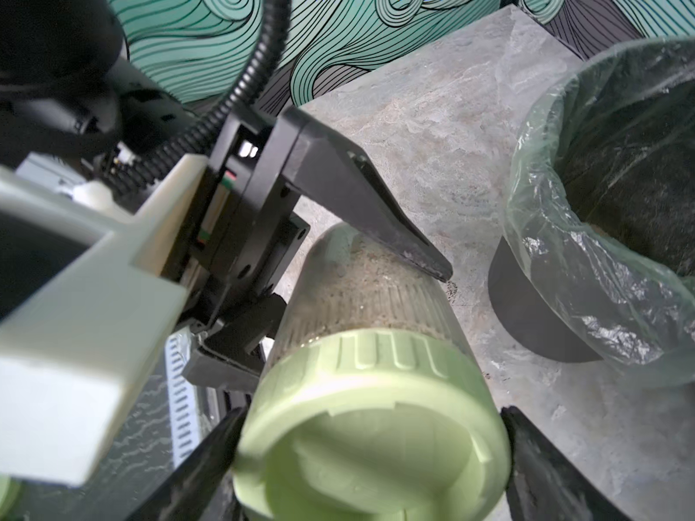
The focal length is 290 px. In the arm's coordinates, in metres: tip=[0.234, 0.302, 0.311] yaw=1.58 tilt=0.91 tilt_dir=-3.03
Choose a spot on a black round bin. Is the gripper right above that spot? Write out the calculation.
Black round bin: at (650, 180)
Spot straight below the gripper: (373, 424)
Gap right in the picture ~ 0.264 m
Gap up in the picture ~ 0.203 m
Picture right, in the arm's axes = (cos(yaw), sin(yaw)) = (cos(1.58), sin(1.58)) = (-0.009, 1.000)
Picture up, in the arm's axes = (-sin(yaw), cos(yaw)) = (-1.000, -0.009)
Move = gap right * picture right + gap up * picture up = 0.264 * (-0.009, 1.000) + 0.203 * (-1.000, -0.009) = (-0.205, 0.262) m
Target = tip + move = (0.234, 0.302) + (-0.205, 0.262) = (0.029, 0.564) m
Length of the move = sqrt((-0.205)**2 + 0.262**2) = 0.333 m
Lined up (within 0.02 m)? 0.333 >= 0.02, so no
